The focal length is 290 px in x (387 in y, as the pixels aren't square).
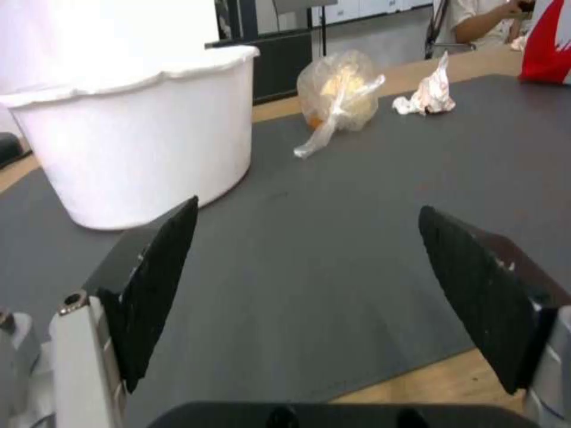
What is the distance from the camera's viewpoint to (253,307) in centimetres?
16.5

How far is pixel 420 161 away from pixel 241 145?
17.2 centimetres

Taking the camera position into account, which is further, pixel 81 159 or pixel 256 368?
pixel 81 159

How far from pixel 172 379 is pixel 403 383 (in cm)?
10.6

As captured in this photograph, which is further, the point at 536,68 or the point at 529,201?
the point at 536,68

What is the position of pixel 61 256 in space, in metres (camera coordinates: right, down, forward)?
(-0.174, 0.024, 0.222)

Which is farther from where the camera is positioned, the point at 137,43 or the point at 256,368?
the point at 137,43

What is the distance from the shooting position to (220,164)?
9.87 inches

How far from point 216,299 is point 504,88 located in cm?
48.2

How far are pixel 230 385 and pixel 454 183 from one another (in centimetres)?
21.2

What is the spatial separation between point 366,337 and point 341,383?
0.02m

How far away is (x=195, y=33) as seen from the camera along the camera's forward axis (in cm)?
63.6

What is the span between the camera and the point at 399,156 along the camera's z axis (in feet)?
0.96

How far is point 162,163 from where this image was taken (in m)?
0.22

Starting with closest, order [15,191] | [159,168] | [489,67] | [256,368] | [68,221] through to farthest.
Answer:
[256,368]
[159,168]
[68,221]
[15,191]
[489,67]

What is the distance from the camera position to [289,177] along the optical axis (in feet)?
0.93

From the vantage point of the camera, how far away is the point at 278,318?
6.18 inches

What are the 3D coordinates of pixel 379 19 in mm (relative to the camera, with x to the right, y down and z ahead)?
(933, -1457, 2853)

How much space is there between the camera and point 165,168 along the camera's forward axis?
0.22 m

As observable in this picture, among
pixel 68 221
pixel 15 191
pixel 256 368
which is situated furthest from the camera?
pixel 15 191

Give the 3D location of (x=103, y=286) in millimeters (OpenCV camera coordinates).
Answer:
(-50, 15, 79)

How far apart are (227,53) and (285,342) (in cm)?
28.2

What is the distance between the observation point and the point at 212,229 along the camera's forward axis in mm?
229
